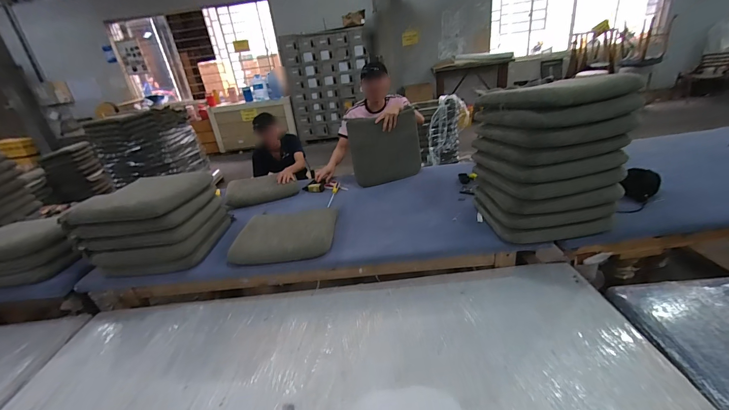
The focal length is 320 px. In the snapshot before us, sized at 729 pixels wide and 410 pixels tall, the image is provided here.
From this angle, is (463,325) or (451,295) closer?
(463,325)

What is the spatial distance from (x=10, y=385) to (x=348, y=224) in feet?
4.322

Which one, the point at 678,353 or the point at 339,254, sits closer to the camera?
the point at 678,353

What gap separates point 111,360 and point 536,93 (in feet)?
5.642

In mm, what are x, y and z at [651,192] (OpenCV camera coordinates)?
(1281, -55, 1428)

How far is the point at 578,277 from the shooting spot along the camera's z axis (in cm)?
124.7

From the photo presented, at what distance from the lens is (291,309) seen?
4.164 feet

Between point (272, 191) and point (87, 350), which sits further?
point (272, 191)

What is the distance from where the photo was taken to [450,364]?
96.6 cm

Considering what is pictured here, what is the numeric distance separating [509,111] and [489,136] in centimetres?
18.8

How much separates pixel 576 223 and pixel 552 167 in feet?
0.952

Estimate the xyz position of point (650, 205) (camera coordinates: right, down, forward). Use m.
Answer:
(1.238, 0.003, 1.385)

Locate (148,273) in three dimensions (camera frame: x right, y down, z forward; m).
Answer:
(-0.959, 0.306, 1.421)

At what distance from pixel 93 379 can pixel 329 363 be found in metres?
0.801

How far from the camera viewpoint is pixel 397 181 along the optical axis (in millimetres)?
2010

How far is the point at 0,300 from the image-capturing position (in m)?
1.395

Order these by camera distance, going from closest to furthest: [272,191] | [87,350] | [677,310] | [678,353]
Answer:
1. [678,353]
2. [677,310]
3. [87,350]
4. [272,191]

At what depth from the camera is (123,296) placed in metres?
1.434

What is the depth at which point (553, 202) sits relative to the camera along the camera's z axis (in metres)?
1.203

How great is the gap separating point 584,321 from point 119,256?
1.775m

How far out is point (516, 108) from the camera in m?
1.097

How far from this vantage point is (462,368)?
37.43 inches

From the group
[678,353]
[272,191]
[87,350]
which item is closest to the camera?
[678,353]
